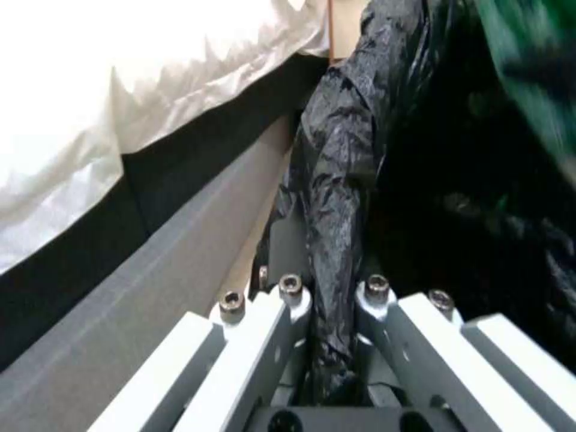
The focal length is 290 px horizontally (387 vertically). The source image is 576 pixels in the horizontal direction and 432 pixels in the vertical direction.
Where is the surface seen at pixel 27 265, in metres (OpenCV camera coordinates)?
(-0.300, 0.043, 0.337)

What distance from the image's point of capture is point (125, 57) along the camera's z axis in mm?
365

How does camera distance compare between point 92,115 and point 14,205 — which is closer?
point 14,205

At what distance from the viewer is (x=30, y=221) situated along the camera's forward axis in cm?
30.9

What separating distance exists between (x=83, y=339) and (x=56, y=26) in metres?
0.291

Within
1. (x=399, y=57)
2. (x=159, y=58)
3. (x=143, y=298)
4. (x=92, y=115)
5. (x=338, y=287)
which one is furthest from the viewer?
(x=143, y=298)

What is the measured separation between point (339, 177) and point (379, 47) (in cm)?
4.9

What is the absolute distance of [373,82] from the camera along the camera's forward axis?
0.388 feet

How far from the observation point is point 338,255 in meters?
0.098

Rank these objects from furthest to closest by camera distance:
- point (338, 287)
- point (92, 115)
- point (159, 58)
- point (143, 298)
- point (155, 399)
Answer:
point (143, 298)
point (159, 58)
point (92, 115)
point (338, 287)
point (155, 399)

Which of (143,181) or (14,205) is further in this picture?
(143,181)

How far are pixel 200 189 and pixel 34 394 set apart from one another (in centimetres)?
34.0

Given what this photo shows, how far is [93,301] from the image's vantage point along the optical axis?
41.6cm

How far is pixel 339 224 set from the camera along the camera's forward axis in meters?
0.102

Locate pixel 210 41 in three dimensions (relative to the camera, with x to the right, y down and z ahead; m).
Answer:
(-0.132, -0.226, 0.504)

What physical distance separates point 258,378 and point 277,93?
2.601 ft

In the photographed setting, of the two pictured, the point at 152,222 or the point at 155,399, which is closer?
the point at 155,399

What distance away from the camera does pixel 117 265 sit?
1.480 ft

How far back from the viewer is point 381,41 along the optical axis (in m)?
0.122

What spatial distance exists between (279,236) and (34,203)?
32.6 cm

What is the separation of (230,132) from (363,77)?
565 mm

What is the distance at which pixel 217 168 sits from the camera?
63.6 cm

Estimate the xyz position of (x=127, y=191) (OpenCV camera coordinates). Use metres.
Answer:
(-0.239, -0.027, 0.439)
